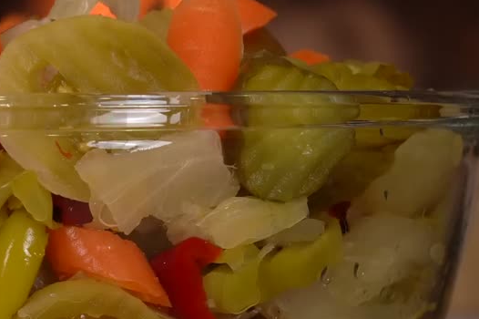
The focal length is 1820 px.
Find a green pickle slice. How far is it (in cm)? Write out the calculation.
Pixel: (76, 72)
Opposite edges: (1, 142), (150, 30)
Span in the image = √((150 − 1)² + (142 − 30)²) = 186 px
Physical span ≈ 4.7 cm
Depth = focal length × physical span ÷ span in the image = 1820 × 4.7 ÷ 186 = 46.0 cm
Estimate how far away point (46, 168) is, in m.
0.442
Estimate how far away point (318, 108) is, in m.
0.451
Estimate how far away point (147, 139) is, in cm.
44.4
